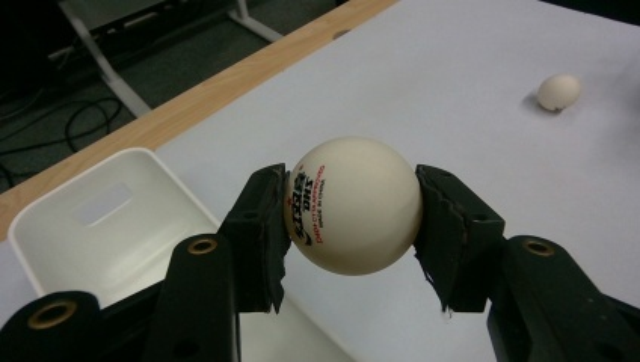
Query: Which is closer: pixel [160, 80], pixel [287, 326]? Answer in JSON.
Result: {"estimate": "pixel [287, 326]"}
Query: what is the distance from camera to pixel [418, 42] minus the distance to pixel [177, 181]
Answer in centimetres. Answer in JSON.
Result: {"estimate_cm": 26}
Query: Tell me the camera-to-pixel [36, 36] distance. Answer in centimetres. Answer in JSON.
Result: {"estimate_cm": 145}
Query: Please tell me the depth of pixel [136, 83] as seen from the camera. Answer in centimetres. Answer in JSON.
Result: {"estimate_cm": 158}
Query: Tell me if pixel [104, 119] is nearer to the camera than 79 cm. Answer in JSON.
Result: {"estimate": false}
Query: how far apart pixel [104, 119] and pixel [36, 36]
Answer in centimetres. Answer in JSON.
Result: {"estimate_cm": 49}
